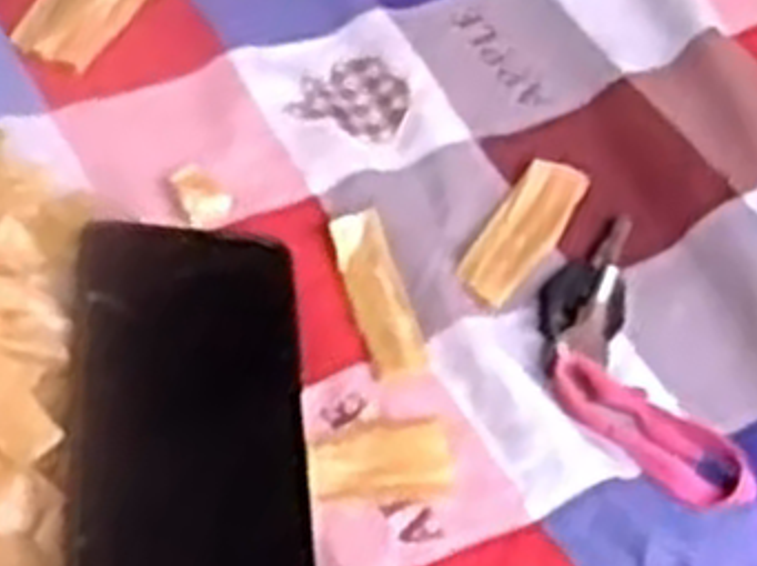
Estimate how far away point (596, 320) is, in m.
0.606
